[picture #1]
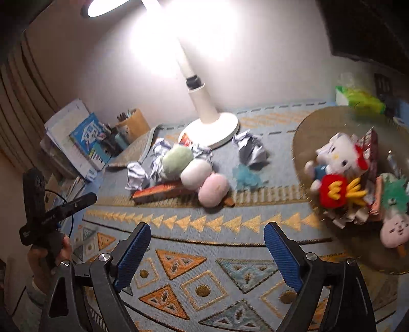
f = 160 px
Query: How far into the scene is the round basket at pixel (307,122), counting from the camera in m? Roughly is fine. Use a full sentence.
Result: From the lens, the round basket at pixel (307,122) is about 0.19m away.
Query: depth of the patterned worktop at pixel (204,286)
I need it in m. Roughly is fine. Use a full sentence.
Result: From the lens, the patterned worktop at pixel (204,286) is about 0.16m away.
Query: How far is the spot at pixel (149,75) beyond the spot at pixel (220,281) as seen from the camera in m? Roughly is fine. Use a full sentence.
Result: The depth of the spot at pixel (149,75) minus the depth of the spot at pixel (220,281) comes out to 0.19m.
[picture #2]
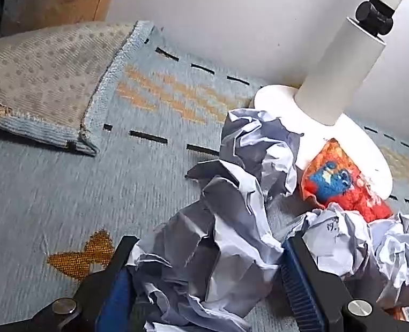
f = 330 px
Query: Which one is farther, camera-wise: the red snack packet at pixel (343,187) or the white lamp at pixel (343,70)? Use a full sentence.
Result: Given the red snack packet at pixel (343,187) and the white lamp at pixel (343,70), the farther one from the lens is the white lamp.
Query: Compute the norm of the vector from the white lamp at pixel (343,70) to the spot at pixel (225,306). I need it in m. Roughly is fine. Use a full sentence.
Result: In the real scene, the white lamp at pixel (343,70) and the spot at pixel (225,306) are separated by 0.24m, point to point.
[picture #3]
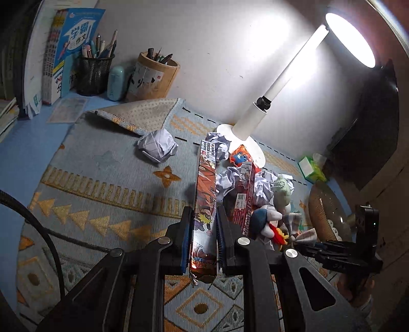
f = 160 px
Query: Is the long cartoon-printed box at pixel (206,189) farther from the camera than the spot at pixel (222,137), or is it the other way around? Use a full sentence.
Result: Of the long cartoon-printed box at pixel (206,189) and the spot at pixel (222,137), the camera is farther from the spot at pixel (222,137).
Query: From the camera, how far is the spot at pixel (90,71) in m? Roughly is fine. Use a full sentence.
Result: Along the camera's viewing axis, the spot at pixel (90,71) is 0.22m out.
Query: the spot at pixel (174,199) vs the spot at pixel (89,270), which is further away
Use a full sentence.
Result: Between the spot at pixel (174,199) and the spot at pixel (89,270), the more distant from the lens is the spot at pixel (174,199).
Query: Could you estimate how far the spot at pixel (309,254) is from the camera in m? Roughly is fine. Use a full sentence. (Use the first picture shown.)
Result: Measured from the camera, the spot at pixel (309,254) is 0.06m away.
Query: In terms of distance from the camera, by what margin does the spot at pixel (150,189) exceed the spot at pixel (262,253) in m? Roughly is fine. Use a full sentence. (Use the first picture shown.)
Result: The extra depth of the spot at pixel (150,189) over the spot at pixel (262,253) is 0.12m.
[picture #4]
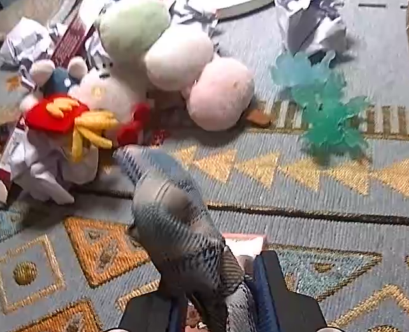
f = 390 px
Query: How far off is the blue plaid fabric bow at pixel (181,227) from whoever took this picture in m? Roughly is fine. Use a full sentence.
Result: Seen from the camera, the blue plaid fabric bow at pixel (181,227) lies at a depth of 0.09m.
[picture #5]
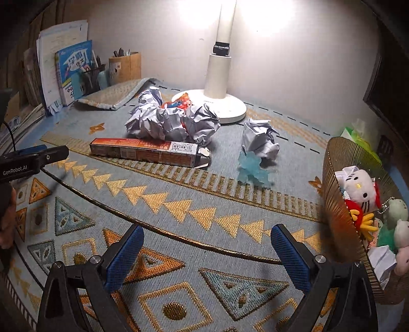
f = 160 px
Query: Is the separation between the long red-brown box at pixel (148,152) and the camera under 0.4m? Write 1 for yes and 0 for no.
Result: 1
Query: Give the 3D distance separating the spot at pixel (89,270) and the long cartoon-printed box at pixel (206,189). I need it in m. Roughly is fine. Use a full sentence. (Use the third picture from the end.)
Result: The segment joining the spot at pixel (89,270) and the long cartoon-printed box at pixel (206,189) has a length of 0.15m.
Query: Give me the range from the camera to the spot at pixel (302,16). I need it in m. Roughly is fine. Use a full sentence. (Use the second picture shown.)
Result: The spot at pixel (302,16) has a depth from the camera of 0.30m.
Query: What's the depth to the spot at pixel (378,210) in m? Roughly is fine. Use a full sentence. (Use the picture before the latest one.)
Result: The camera is separated from the spot at pixel (378,210) by 0.19m.
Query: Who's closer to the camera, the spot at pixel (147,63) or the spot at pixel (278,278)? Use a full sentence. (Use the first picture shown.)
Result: Between the spot at pixel (147,63) and the spot at pixel (278,278), the lens is nearest to the spot at pixel (278,278).
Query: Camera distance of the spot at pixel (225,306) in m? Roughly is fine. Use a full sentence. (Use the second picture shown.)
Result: Relative to the camera, the spot at pixel (225,306) sits at a depth of 0.10m.
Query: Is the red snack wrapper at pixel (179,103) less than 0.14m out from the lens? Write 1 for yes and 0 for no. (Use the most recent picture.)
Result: 0
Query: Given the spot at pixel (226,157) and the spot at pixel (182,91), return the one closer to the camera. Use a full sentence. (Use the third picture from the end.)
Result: In the comparison between the spot at pixel (226,157) and the spot at pixel (182,91), the closer to the camera is the spot at pixel (226,157).
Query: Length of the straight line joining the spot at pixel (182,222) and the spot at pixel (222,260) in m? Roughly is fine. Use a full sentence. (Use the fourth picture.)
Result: A straight line from the spot at pixel (182,222) to the spot at pixel (222,260) would be 0.02m long.
